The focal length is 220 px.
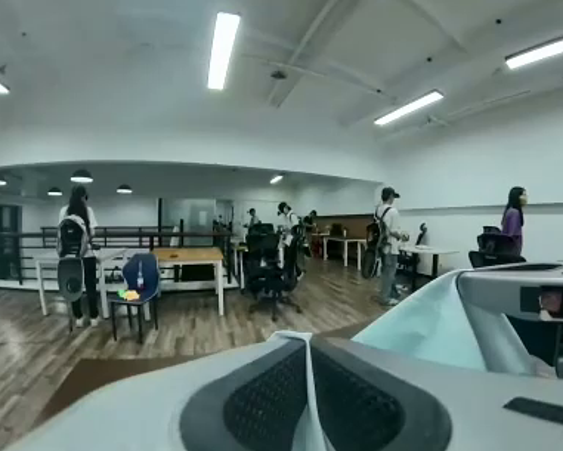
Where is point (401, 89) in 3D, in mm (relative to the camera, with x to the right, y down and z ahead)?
(1772, -2094, 2811)

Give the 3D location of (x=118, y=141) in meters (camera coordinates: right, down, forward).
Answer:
(-2.632, -1.342, 3.128)

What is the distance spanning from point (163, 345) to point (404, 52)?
435.5cm

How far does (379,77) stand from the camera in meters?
2.827

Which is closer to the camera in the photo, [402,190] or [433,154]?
[433,154]

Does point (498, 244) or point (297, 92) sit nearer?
point (498, 244)

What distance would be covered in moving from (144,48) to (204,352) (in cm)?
383.0

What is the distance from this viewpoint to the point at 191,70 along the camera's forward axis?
9.752ft

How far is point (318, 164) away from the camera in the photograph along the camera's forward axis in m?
4.269

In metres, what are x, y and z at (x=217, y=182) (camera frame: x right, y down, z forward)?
(-1.537, -1.030, 5.314)

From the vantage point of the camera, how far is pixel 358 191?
565.4 centimetres

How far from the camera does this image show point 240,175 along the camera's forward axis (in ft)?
17.804

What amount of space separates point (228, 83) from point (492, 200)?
473.8cm

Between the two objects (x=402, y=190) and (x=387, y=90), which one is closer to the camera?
(x=387, y=90)

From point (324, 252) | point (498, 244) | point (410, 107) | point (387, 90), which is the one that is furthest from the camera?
point (324, 252)

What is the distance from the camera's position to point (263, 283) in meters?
2.672

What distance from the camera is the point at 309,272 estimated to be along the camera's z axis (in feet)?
16.267

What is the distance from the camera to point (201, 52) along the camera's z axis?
262.0cm

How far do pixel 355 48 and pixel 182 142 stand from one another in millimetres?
2928

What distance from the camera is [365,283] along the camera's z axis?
13.272 feet

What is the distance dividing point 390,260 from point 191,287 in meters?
3.114

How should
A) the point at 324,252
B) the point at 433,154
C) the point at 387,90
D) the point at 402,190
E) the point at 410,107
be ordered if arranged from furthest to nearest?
1. the point at 324,252
2. the point at 402,190
3. the point at 433,154
4. the point at 387,90
5. the point at 410,107

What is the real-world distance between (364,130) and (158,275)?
4.701 meters
